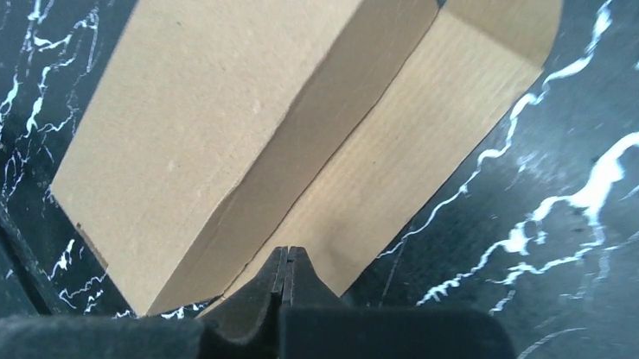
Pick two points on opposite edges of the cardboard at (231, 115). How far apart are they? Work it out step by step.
Physical size: about 10.5 cm
Endpoints: (125, 30), (312, 179)
Apparent size = sqrt((312 - 125)^2 + (179 - 30)^2) = 239 px
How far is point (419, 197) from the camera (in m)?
0.163
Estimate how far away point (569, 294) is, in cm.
14.1
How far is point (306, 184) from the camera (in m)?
0.180
